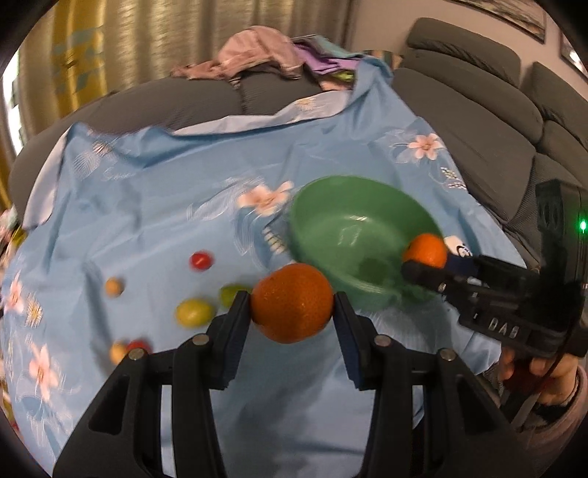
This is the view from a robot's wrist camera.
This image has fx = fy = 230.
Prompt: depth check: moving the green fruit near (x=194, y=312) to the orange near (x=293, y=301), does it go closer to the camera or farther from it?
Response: closer

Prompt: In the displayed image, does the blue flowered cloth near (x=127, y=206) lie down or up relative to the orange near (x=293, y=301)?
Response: up

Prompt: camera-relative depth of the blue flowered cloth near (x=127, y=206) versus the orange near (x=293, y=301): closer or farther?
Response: farther

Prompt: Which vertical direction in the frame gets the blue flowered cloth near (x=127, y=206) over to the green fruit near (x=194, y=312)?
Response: down

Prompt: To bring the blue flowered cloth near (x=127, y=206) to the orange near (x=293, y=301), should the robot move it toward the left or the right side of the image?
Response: right

